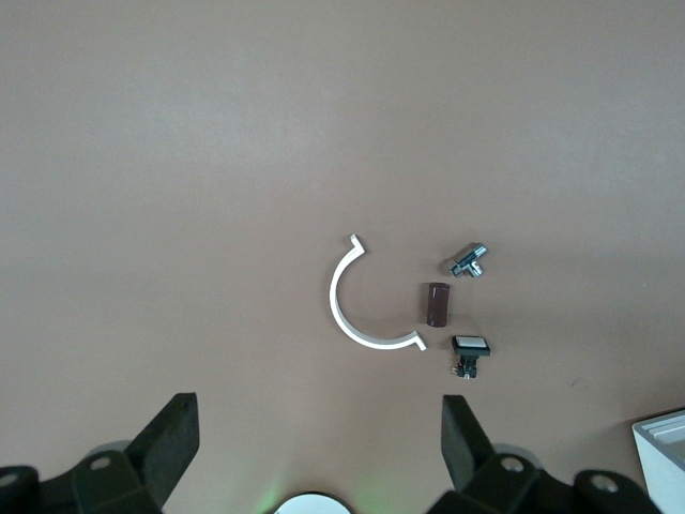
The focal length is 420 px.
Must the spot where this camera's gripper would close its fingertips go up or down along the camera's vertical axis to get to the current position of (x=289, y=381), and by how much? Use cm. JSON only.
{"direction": "down", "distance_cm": 12.9}

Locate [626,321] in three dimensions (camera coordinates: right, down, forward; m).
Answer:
(0.420, 0.090, 0.615)

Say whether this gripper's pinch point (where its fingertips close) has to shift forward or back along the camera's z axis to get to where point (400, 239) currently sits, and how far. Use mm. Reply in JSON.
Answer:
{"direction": "forward", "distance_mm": 444}

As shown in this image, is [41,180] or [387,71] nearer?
[387,71]

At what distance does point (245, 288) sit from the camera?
636 mm

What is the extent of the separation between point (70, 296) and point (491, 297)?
2.153 feet

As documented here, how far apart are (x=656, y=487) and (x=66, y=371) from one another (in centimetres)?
94.0

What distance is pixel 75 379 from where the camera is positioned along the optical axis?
68.1 cm

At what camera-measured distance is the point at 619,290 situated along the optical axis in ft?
1.991

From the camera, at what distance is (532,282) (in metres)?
0.611

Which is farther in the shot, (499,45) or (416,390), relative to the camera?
(416,390)

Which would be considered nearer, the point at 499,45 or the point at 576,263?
the point at 499,45

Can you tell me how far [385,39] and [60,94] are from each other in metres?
0.471

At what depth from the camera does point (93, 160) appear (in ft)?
1.999

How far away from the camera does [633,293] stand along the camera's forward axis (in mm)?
607

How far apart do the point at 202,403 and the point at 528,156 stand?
2.056 ft

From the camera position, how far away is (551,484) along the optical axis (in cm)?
10.6

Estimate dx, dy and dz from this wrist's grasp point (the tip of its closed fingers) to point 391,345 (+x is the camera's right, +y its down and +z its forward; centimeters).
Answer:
(7.8, 6.2, 45.3)

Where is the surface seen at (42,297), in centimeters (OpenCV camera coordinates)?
(-48.4, 5.7, 65.5)

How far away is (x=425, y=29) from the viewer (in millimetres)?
553

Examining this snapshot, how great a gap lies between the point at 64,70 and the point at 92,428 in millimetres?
568

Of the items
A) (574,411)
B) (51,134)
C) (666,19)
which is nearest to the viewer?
(666,19)

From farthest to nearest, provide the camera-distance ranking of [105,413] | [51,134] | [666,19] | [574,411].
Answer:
[105,413]
[574,411]
[51,134]
[666,19]

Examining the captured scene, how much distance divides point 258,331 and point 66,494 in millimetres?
555

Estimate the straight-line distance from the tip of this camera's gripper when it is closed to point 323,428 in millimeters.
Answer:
552

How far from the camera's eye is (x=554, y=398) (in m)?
0.645

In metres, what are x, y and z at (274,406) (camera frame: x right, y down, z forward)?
(-0.116, 0.235, 0.671)
